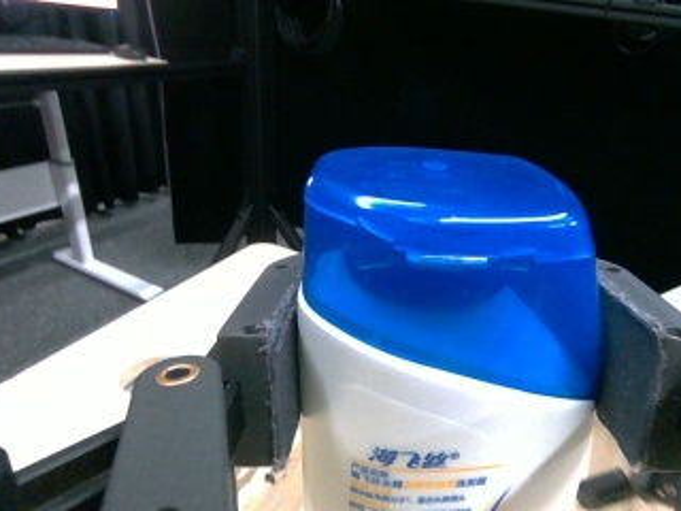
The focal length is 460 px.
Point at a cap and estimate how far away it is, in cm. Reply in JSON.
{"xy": [450, 265], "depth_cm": 6.7}
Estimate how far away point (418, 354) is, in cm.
7.1
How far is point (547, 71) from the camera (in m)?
1.06
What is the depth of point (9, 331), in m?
1.30
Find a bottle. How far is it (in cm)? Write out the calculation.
Pixel: (428, 448)
Edges: (299, 328), (601, 328)
Size in pixels = 601 - 299 = 302 px
Actual size ~ 5.2 cm
Distance = focal length * actual size / size in pixels = 460 * 5.2 / 302 = 7.9 cm
